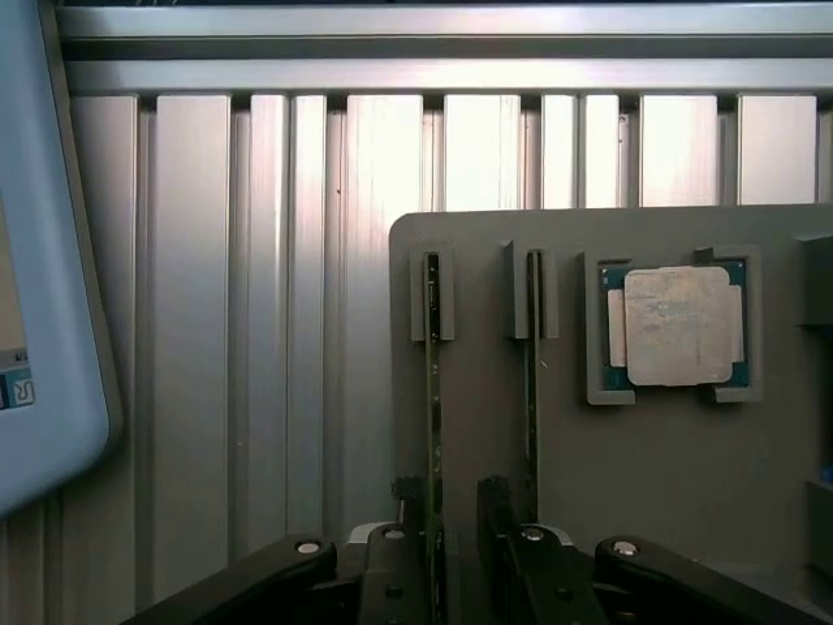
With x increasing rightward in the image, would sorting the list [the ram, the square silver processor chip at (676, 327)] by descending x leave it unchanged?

no

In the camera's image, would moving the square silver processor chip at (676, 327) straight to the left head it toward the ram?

yes

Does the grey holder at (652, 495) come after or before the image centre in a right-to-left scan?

before

